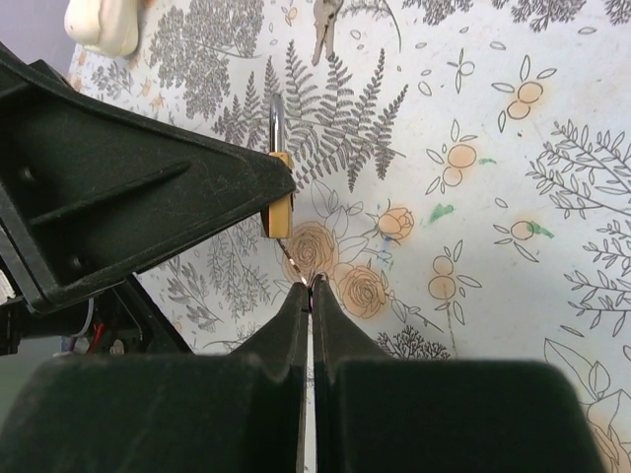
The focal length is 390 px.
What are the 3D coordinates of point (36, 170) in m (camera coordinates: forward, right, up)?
(0.117, -0.085, 0.021)

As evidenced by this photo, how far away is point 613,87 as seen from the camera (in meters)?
0.14

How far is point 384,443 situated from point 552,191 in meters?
0.16

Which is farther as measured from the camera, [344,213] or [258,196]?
[344,213]

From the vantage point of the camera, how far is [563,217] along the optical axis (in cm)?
15.1

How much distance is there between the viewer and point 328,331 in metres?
0.10

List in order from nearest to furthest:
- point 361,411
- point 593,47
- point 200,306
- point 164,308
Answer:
1. point 361,411
2. point 593,47
3. point 200,306
4. point 164,308

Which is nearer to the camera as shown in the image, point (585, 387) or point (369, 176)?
point (585, 387)

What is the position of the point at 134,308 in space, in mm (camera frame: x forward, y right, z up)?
(338, -159, -60)

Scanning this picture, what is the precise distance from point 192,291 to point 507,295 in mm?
216

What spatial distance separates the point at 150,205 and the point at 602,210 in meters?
0.16

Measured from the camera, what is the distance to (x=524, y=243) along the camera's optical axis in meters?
0.16

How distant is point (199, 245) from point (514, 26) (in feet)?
0.76

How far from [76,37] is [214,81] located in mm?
159

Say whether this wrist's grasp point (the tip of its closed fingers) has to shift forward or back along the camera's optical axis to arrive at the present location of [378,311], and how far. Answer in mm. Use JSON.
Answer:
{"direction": "forward", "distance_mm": 47}

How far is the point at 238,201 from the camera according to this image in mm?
131

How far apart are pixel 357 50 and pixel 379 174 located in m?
0.07

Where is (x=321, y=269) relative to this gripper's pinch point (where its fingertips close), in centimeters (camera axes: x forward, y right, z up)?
(7.0, 0.5, 0.3)

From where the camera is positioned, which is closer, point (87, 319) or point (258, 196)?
point (258, 196)

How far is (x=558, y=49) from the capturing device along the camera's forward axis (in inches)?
6.16

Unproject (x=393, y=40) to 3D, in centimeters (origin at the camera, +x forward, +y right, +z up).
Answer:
(20.4, 4.1, 10.6)

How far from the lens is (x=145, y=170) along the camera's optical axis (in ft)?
0.41

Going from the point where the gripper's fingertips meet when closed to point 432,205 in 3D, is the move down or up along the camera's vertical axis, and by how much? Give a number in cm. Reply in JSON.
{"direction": "up", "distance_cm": 3.6}

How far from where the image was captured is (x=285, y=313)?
11.0 cm

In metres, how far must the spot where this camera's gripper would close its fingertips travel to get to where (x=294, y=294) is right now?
0.02

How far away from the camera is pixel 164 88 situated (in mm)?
341

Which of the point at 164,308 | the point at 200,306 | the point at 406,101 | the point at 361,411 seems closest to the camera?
the point at 361,411
